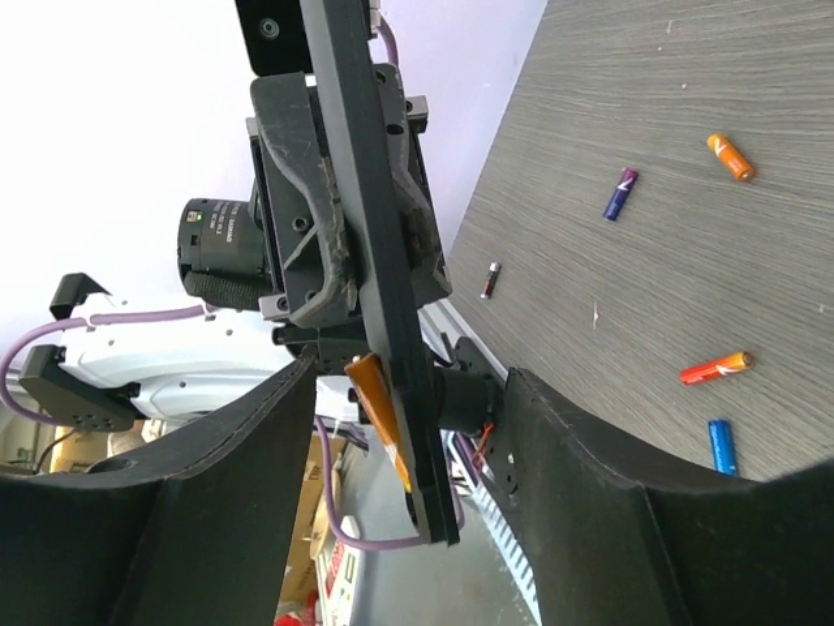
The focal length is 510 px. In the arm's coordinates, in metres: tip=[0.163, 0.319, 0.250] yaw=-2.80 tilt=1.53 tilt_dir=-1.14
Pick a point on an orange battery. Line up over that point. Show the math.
Orange battery: at (739, 361)
Where the gripper would land: (409, 374)
Gap right in the picture ≈ -0.026 m (measured parallel to the ground, though from here the point appears right of the landing spot)
Gap up in the picture ≈ 0.072 m
Picture right, in the arm's axes = (cos(yaw), sin(yaw)) = (cos(-2.80), sin(-2.80)) = (-0.942, -0.335)
Picture up, in the arm's axes = (-sin(yaw), cos(yaw)) = (0.335, -0.942)
Move = gap right · picture right + gap up · picture up = -0.026 · (-0.942, -0.335) + 0.072 · (0.335, -0.942) = (0.049, -0.059) m
New position = tip + move = (0.163, 0.319) + (0.049, -0.059) = (0.212, 0.260) m
Length of the move = √(0.049² + (-0.059)²) = 0.077 m
Already lined up (within 0.02 m)? 0.077 ≥ 0.02, so no
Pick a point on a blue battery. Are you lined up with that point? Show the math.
Blue battery: at (623, 188)
Where the gripper would land: (409, 374)
Gap right in the picture ≈ -0.059 m (measured parallel to the ground, though from here the point appears right of the landing spot)
Gap up in the picture ≈ 0.245 m
Picture right, in the arm's axes = (cos(yaw), sin(yaw)) = (cos(-2.80), sin(-2.80)) = (-0.942, -0.335)
Picture up, in the arm's axes = (-sin(yaw), cos(yaw)) = (0.335, -0.942)
Move = gap right · picture right + gap up · picture up = -0.059 · (-0.942, -0.335) + 0.245 · (0.335, -0.942) = (0.138, -0.211) m
New position = tip + move = (0.163, 0.319) + (0.138, -0.211) = (0.301, 0.108) m
Length of the move = √(0.138² + (-0.211)²) = 0.252 m
Lined up (within 0.02 m)? 0.252 ≥ 0.02, so no
